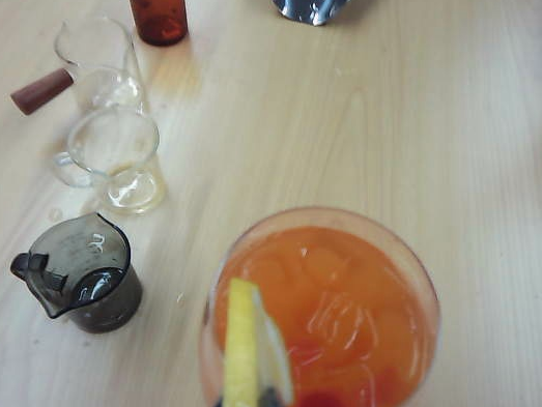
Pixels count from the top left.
How much farther than the lemon slice at (241, 373) is the point at (4, 86) from the camera?
~35.3 centimetres
Give me the range from the camera to the point at (132, 368).
~30.9 centimetres
which is deeper the point at (292, 98) or the point at (83, 139)
the point at (292, 98)
From this vantage point, how far off is the point at (260, 163)?
~40.6 centimetres
what is distance of the point at (486, 135) to the camera
~43.5 centimetres
How far away does the point at (147, 31) sit from the point where this was shot?
~46.6 centimetres
